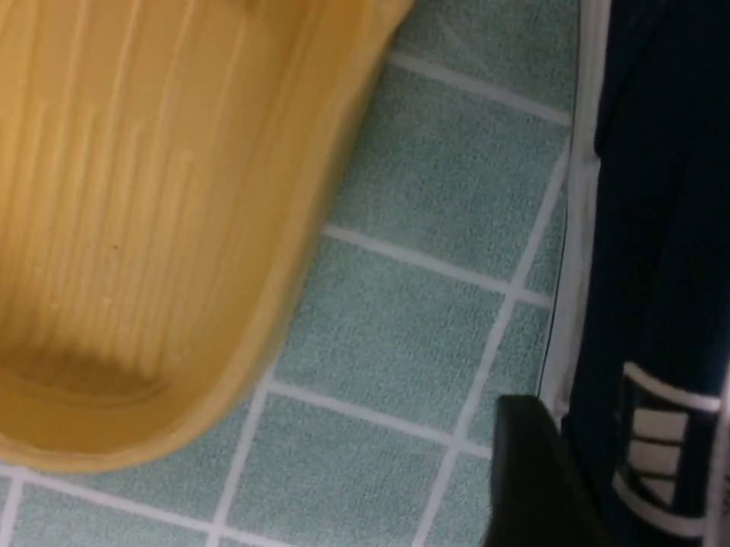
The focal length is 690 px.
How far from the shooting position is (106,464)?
0.13 metres

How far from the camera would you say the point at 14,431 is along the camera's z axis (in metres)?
0.13

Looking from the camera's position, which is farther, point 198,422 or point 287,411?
point 287,411

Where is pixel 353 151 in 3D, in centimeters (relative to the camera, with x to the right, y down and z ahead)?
(-0.3, -2.6, 14.9)

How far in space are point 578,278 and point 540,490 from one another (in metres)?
0.08

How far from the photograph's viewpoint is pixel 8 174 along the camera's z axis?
136 mm

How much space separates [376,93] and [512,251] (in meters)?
0.05

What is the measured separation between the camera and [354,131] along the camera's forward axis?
14.3 cm

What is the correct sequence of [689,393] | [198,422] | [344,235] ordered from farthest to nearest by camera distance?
[344,235], [198,422], [689,393]

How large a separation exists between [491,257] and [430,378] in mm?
32

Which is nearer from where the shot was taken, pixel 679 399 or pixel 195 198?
pixel 679 399

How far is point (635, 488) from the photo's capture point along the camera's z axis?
0.308ft

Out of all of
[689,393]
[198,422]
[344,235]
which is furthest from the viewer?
[344,235]

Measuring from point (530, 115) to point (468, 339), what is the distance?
52 mm

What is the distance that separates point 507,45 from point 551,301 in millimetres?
57

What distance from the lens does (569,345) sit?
0.504 feet

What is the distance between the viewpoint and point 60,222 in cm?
13.8

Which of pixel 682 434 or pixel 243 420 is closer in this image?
pixel 682 434

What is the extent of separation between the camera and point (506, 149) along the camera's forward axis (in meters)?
0.15

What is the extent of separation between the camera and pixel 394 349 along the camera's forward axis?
0.521 feet

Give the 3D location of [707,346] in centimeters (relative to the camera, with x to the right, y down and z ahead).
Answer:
(4.4, 0.9, 8.7)

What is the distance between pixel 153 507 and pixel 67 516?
2.1cm

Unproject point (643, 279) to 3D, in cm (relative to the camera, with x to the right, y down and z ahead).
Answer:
(4.1, 0.1, 10.0)
